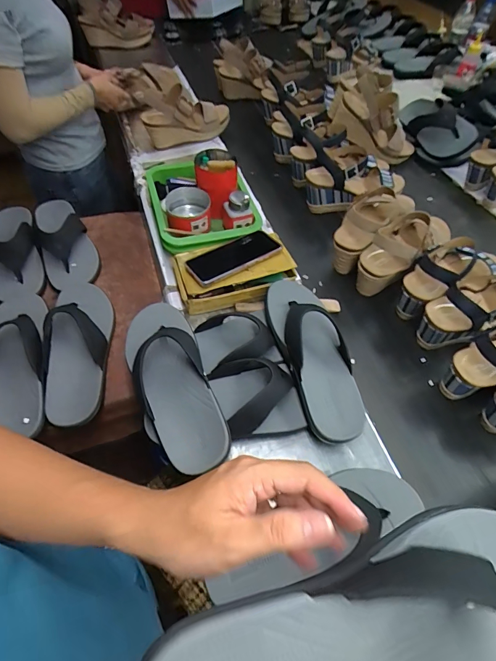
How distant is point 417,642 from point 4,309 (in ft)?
2.531

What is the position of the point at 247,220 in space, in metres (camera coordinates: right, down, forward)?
(-0.002, -0.215, 0.710)

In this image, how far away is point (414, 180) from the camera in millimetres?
929

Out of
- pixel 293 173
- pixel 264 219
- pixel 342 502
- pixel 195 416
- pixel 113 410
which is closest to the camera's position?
pixel 342 502

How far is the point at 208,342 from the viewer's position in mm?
591

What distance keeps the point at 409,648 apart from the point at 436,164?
105.8cm

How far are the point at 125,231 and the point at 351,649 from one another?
33.14 inches

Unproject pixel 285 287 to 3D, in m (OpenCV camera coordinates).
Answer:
(0.064, -0.074, 0.627)

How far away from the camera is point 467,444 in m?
0.577

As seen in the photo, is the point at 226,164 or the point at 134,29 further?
the point at 134,29

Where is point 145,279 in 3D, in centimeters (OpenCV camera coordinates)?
(-20.8, -10.4, 74.4)

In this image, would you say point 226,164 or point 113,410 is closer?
point 113,410

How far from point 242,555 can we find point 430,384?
0.506 meters

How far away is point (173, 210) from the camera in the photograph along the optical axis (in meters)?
0.728

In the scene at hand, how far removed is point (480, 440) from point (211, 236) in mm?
570

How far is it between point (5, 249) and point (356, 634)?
2.798 ft

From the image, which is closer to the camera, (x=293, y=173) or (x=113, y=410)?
(x=113, y=410)

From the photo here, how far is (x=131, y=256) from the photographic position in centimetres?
79.6

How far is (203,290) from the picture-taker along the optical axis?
0.614 meters

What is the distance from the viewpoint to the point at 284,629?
17.2 cm

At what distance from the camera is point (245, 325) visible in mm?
605

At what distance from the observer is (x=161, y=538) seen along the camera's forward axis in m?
0.216

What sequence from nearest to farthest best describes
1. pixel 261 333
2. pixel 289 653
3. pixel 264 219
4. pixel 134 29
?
pixel 289 653, pixel 261 333, pixel 264 219, pixel 134 29
